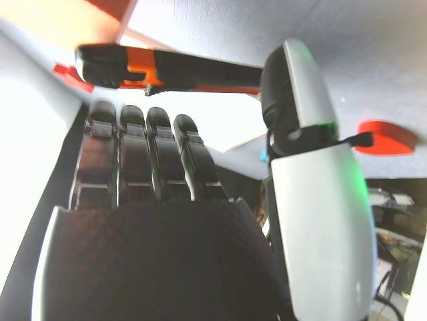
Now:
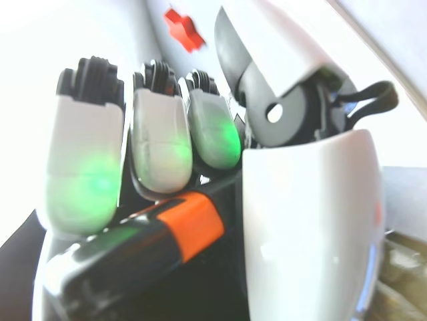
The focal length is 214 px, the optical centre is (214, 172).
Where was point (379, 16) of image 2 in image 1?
[172, 38]
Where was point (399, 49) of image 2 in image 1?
[199, 52]
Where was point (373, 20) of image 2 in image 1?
[172, 41]
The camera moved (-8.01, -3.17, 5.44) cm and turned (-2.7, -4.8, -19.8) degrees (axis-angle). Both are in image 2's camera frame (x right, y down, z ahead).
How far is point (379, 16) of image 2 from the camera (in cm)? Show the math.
Same point in image 1: (172, 38)
Lens distortion: too large to triangulate
Depth by eye ≈ 12.1 cm
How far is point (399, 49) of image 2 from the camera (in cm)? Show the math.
Same point in image 1: (199, 52)
Lens distortion: too large to triangulate
Depth by eye ≈ 12.9 cm
